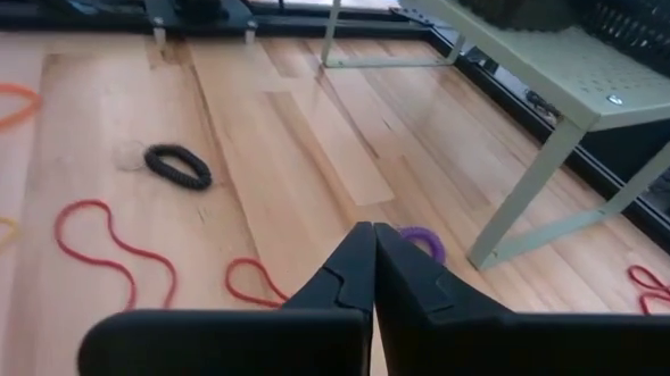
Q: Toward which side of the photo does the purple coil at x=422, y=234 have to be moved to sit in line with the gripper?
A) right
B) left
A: B
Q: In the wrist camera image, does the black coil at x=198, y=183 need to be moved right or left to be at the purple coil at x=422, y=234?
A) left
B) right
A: B
